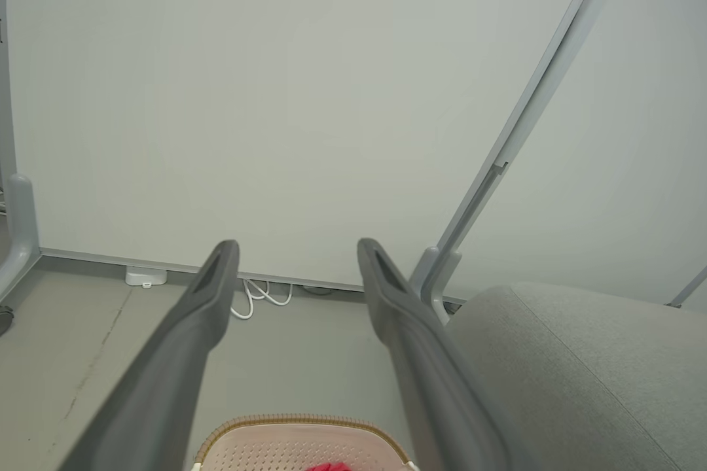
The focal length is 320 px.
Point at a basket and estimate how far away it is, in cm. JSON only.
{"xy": [290, 442], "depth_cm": 44.3}
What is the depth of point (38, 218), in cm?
64.2
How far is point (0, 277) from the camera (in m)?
0.581
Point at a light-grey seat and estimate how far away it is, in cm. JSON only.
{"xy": [601, 365], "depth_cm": 42.1}
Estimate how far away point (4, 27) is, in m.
0.474
